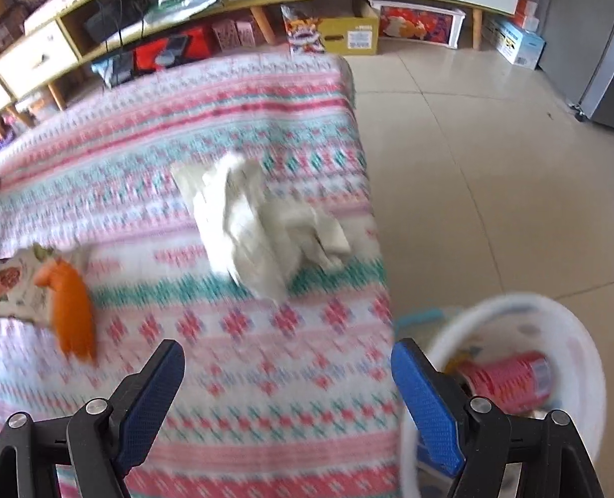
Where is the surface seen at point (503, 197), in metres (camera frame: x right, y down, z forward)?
(0.432, -0.117, 0.574)

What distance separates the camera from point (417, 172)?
0.609 m

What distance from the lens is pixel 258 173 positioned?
15.5 cm

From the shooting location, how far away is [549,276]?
0.490 meters

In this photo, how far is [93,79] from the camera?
91.0cm

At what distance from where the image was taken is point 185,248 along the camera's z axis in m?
0.191

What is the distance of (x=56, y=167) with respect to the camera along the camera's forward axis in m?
0.248

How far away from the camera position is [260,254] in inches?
5.74

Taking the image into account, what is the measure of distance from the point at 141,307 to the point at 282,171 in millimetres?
136

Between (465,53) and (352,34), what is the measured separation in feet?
1.480

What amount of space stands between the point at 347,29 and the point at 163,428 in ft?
3.224

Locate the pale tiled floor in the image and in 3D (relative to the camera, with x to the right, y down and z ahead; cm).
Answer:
(487, 134), at (46.7, -29.8, 65.9)

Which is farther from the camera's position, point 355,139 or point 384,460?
point 355,139

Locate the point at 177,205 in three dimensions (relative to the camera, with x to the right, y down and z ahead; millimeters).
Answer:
(-93, -32, 207)

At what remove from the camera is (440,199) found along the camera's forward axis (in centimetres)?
57.8

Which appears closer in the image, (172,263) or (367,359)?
(367,359)

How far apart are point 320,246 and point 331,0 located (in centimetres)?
107.4

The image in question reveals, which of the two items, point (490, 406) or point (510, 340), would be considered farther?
point (510, 340)
